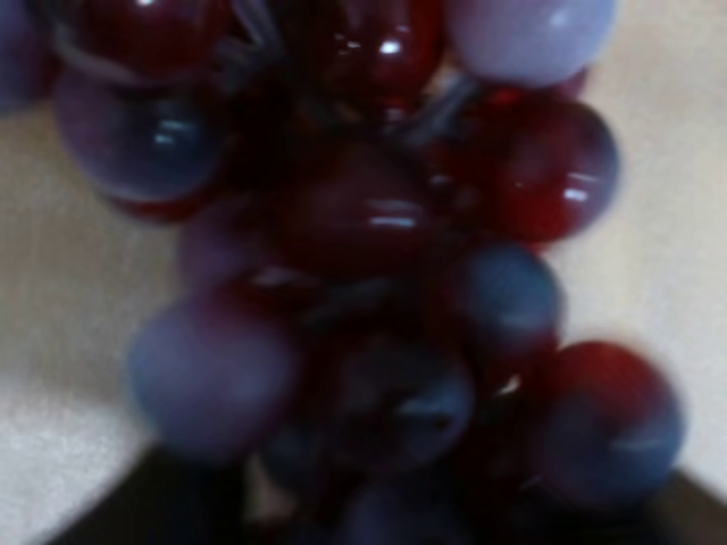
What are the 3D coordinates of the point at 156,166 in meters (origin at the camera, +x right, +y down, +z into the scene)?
(-0.030, -0.015, 0.100)

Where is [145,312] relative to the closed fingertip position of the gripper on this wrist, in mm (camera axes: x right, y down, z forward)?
(-42, -21, 2)

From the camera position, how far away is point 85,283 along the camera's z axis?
120 millimetres

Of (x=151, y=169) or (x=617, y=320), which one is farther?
(x=617, y=320)

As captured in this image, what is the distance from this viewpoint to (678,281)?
0.133 meters

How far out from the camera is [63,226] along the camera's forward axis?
0.117 meters

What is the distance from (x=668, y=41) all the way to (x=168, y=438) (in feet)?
0.333

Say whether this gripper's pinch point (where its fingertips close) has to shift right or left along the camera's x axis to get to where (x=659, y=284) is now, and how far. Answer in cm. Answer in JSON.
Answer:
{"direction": "right", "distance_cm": 5.2}

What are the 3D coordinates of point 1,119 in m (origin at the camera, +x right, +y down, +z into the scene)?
(-0.057, -0.024, 0.110)

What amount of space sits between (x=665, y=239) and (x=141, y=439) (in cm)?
9.9

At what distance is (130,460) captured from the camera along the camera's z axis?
0.105 meters

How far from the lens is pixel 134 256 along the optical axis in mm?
120

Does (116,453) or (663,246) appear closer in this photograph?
(116,453)

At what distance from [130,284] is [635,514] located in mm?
87

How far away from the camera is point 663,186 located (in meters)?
0.127

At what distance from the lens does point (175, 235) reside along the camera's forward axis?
11.9 centimetres

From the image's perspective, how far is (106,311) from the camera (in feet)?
0.399

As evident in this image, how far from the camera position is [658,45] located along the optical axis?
0.118 metres

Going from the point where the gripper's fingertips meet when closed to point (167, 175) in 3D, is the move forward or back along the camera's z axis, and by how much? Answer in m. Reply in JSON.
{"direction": "back", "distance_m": 0.019}

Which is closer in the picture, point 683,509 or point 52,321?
point 683,509

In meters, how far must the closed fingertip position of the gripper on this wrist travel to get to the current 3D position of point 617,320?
0.051

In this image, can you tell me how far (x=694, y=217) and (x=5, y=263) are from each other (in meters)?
0.122

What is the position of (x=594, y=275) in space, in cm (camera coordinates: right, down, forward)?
(4.3, 0.0, 13.1)

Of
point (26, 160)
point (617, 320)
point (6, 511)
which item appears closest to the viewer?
point (6, 511)

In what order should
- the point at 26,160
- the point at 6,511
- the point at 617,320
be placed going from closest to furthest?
the point at 6,511 → the point at 26,160 → the point at 617,320

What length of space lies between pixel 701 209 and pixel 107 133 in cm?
10.3
